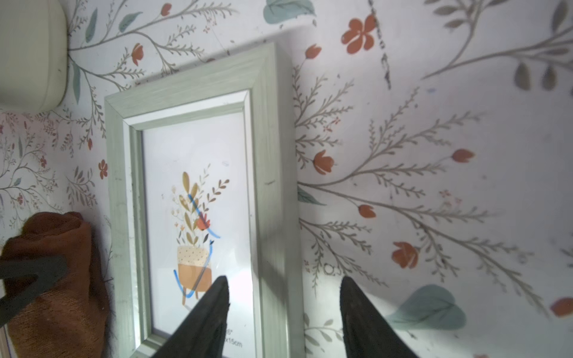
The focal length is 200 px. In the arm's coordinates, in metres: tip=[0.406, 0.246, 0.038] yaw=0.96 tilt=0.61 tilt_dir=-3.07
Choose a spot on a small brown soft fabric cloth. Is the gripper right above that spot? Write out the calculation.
Small brown soft fabric cloth: at (58, 327)
Spot straight below the gripper: (289, 283)
Gap right in the image ≈ -0.197 m
Gap up in the image ≈ -0.067 m
Image right, in the arm's axes = (cos(yaw), sin(yaw)) = (cos(0.96), sin(0.96)) = (0.574, 0.819)
Image up, in the arm's axes = (-sin(yaw), cos(yaw)) = (-0.819, 0.574)
Move = gap right × image right + gap up × image up = -0.197 × (0.574, 0.819) + (-0.067) × (-0.819, 0.574) = (-0.058, -0.200) m
Goal = tip + move = (0.406, 0.246) + (-0.058, -0.200) = (0.348, 0.046) m
Distance to move = √((-0.058)² + (-0.200)²) = 0.208 m
Lined up (within 0.02 m)? 0.208 ≥ 0.02, so no
